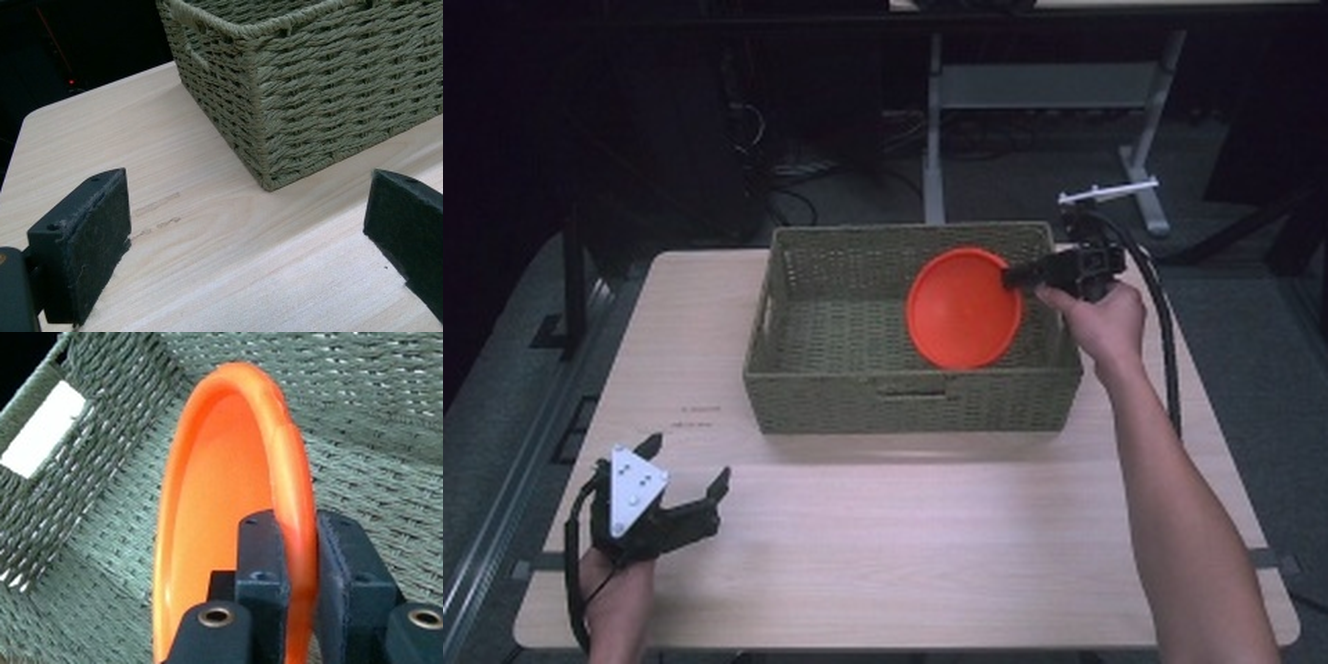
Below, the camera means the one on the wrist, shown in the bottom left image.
1. I'm wondering how far pixel (401, 351) is from the orange plate at (227, 487).
130 mm
2. I'm wondering how far pixel (421, 473) is from pixel (343, 341).
94 mm
3. I'm wondering how far pixel (91, 487) is from pixel (355, 659).
355 mm
4. I'm wondering how far pixel (154, 443) is from pixel (162, 383).
55 mm
5. please estimate depth for the orange plate at (227, 487)
202 mm
6. Which is at less depth: pixel (355, 659) or pixel (421, 473)?
Pixel (355, 659)
7. depth from camera for pixel (401, 351)
242 mm
8. how far away is pixel (162, 383) from the camera in this shot
415 mm
